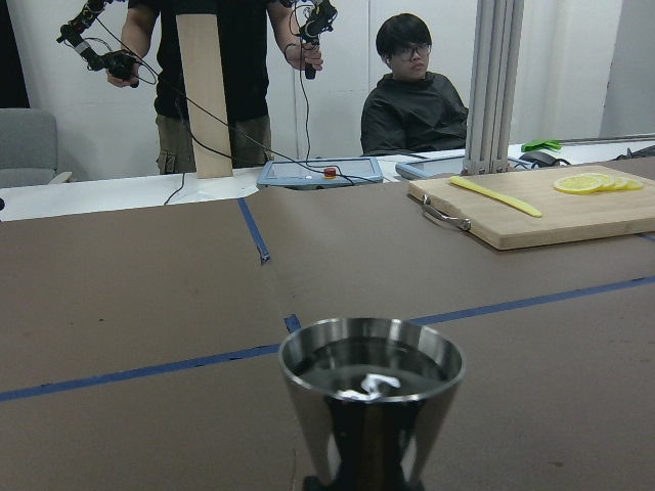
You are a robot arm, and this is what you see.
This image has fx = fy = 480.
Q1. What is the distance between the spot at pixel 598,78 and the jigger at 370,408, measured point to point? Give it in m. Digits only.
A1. 2.673

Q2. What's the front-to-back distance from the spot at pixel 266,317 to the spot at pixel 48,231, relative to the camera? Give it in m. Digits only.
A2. 0.209

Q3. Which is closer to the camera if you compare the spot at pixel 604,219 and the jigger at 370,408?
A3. jigger at 370,408

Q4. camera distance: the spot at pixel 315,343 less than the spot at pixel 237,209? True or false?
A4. True.

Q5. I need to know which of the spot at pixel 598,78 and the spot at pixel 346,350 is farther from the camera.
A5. spot at pixel 598,78

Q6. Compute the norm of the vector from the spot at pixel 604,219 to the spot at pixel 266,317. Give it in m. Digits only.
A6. 0.385

